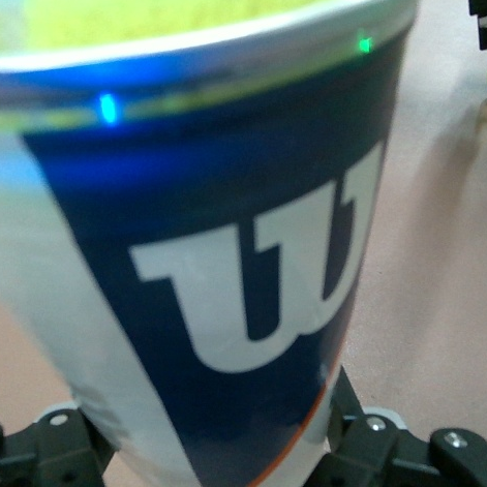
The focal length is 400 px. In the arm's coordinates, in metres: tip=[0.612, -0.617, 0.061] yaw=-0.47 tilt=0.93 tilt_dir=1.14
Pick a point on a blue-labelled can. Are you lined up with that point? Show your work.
Blue-labelled can: pixel (160, 198)
Going straight down, the gripper lands at: (241, 451)
Offset right in the picture: about 0.004 m
Offset up in the picture: about -0.033 m (as if seen from straight overhead; perspective puts the point's pixel above the landing spot)
Picture right, in the arm's axes = (cos(yaw), sin(yaw)) = (cos(-0.47), sin(-0.47)) = (0.892, -0.453)
Picture up, in the arm's axes = (-sin(yaw), cos(yaw)) = (0.453, 0.892)
Move = offset right * picture right + offset up * picture up = 0.004 * (0.892, -0.453) + (-0.033) * (0.453, 0.892) = (-0.011, -0.031) m
Target = tip + move = (0.612, -0.617) + (-0.011, -0.031) = (0.601, -0.648) m
Distance to move = sqrt((-0.011)^2 + (-0.031)^2) = 0.033 m
Lined up (within 0.02 m)? 0.033 >= 0.02, so no
